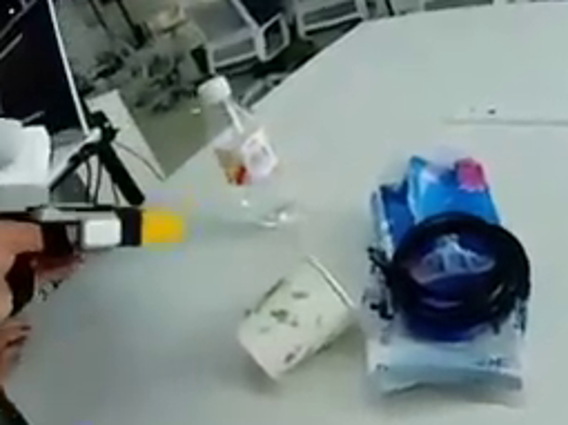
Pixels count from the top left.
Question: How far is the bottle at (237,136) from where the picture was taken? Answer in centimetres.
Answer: 46.3 cm

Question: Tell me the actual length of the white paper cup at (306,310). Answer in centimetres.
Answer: 8.0 cm

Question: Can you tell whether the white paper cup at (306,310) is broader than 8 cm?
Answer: no

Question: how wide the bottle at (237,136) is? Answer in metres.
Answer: 0.058 m

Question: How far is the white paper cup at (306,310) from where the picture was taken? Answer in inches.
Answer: 13.1 in

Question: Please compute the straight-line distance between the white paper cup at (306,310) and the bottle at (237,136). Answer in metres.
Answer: 0.216 m

